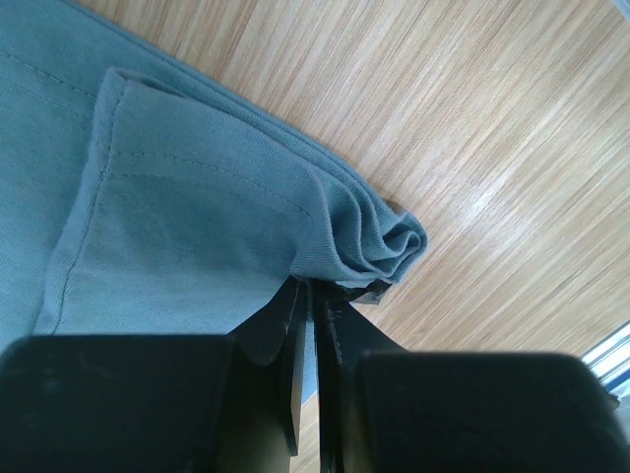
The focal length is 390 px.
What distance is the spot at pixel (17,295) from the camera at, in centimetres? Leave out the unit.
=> 13.1
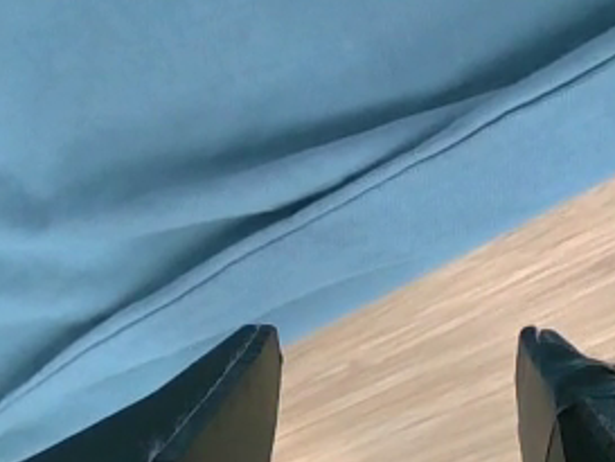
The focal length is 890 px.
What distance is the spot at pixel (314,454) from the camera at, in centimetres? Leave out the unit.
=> 32.8
